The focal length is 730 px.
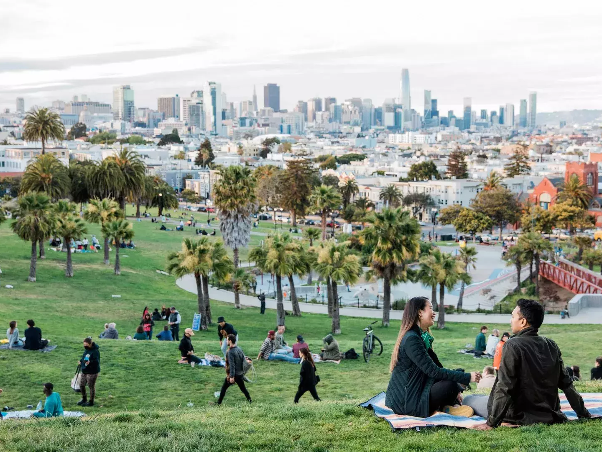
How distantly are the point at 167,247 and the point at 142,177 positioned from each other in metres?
8.57

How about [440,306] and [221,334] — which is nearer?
[221,334]

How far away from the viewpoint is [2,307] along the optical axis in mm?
28204

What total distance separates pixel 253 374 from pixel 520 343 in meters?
9.97

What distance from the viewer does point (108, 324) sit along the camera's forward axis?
2115 centimetres

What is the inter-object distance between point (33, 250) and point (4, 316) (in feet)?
30.7

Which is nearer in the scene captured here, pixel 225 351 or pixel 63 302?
pixel 225 351

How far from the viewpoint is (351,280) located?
3018cm

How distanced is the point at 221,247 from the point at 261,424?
1985 centimetres

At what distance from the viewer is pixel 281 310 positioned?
29866 mm

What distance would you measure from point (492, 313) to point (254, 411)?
30.1 meters

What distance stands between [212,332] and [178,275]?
8.88 feet

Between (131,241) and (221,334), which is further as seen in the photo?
(131,241)

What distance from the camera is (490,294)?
2004 inches

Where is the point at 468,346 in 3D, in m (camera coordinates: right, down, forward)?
(4.93, 3.56, 21.62)

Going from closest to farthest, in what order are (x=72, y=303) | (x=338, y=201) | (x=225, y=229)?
(x=72, y=303) → (x=225, y=229) → (x=338, y=201)

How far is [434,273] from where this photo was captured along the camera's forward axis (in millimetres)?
34065

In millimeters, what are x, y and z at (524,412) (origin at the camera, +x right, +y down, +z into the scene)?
(2450, 2044, 8045)

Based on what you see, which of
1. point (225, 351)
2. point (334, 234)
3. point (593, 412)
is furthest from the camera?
point (334, 234)

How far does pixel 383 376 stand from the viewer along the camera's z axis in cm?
1745

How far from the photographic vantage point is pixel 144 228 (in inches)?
2554

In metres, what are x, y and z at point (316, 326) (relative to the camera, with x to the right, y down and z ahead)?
(0.66, 4.38, 31.94)

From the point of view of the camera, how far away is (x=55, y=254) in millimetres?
44281
